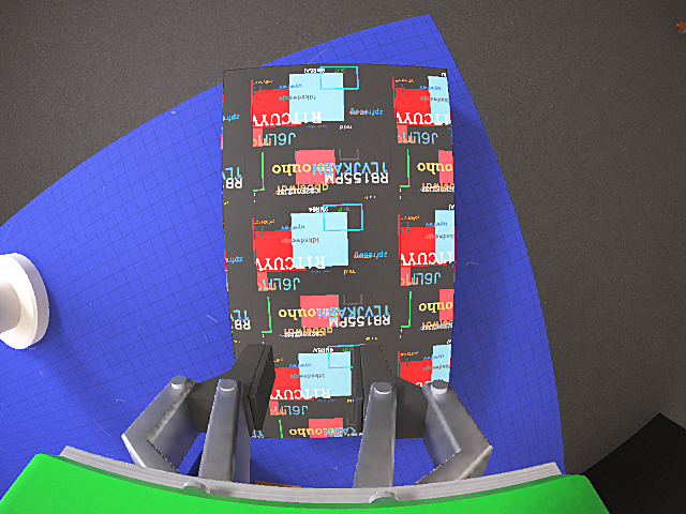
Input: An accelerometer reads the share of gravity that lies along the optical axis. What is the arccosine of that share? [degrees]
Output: 7 degrees
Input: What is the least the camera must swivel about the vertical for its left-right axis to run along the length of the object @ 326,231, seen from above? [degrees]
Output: 88 degrees
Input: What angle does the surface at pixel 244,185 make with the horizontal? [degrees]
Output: 0 degrees
